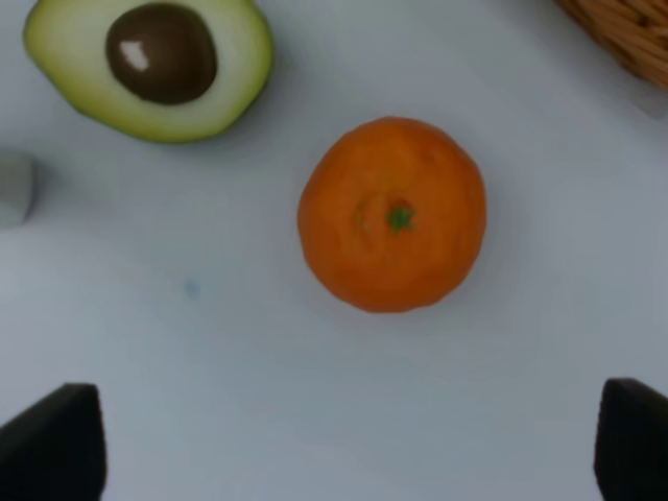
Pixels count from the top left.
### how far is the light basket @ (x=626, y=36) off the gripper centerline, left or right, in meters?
Right 0.102 meters.

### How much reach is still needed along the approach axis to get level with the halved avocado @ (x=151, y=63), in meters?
Approx. 0.126 meters.

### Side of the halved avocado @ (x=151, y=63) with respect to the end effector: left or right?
Left.

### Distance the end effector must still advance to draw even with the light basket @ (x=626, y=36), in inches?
Approx. 5.7 inches.

